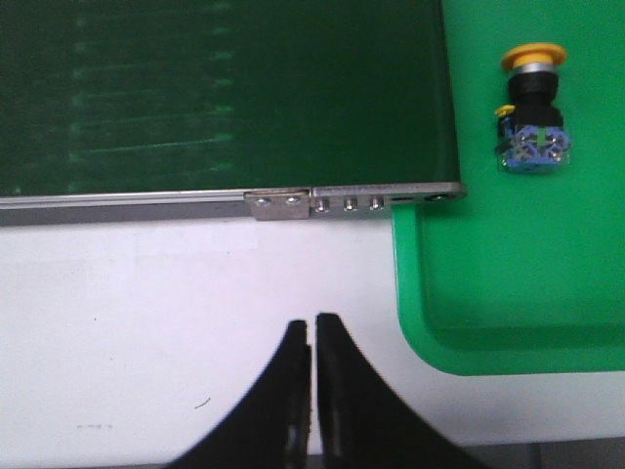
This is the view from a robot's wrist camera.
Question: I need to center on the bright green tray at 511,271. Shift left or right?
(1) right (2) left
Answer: 1

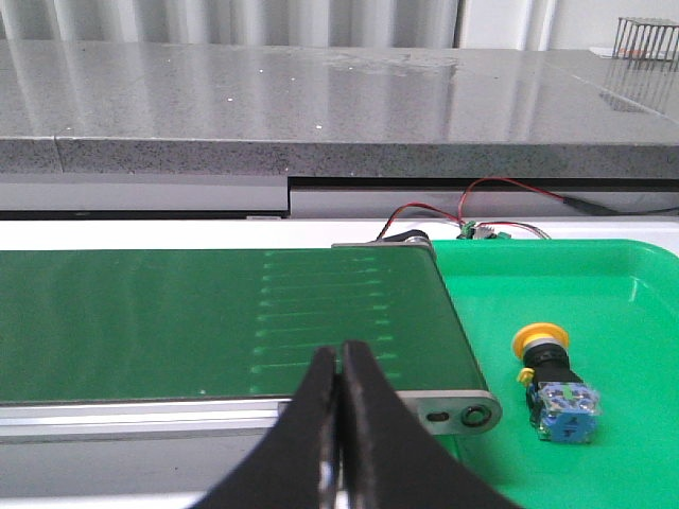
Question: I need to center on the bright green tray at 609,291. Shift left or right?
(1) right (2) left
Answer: 1

